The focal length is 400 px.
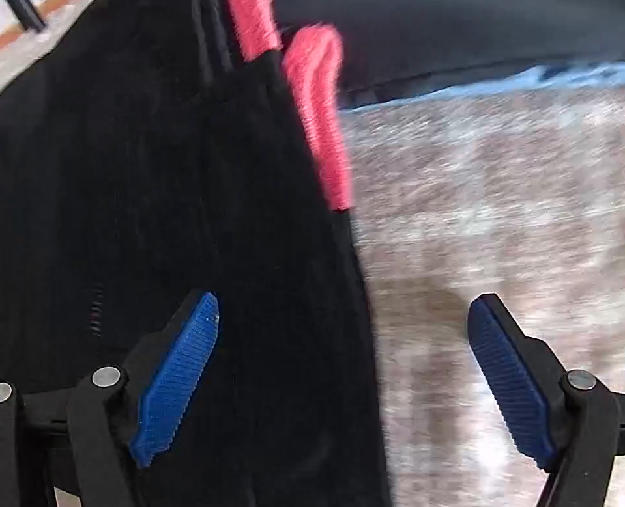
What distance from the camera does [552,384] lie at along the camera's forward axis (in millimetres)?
66

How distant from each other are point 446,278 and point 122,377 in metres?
0.110

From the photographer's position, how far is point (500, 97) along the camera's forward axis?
0.152 meters

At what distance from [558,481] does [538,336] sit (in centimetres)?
8.8

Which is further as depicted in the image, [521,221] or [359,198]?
[359,198]

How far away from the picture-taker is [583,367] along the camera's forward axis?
11.4 cm

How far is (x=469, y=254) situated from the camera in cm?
14.0

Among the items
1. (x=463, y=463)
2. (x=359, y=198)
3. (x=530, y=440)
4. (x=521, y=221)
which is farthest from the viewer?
(x=359, y=198)

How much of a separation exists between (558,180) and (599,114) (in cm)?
4.2

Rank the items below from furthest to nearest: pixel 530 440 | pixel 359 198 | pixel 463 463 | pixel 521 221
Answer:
pixel 359 198 → pixel 521 221 → pixel 463 463 → pixel 530 440

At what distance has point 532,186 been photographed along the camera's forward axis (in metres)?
0.139

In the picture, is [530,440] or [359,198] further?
[359,198]

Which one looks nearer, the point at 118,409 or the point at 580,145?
the point at 118,409

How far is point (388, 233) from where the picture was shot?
15.3 cm

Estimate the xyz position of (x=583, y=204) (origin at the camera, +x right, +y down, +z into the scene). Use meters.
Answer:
(0.104, -0.016, 0.130)

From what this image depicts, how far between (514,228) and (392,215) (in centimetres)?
4.7

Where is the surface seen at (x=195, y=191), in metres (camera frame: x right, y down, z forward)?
(-0.042, -0.022, 0.142)

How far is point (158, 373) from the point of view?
0.254 feet

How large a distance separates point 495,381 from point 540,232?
2.89 inches

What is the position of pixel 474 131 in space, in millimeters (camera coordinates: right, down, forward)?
(67, -49, 153)

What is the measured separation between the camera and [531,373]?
0.229 feet

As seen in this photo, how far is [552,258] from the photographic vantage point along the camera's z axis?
129 mm
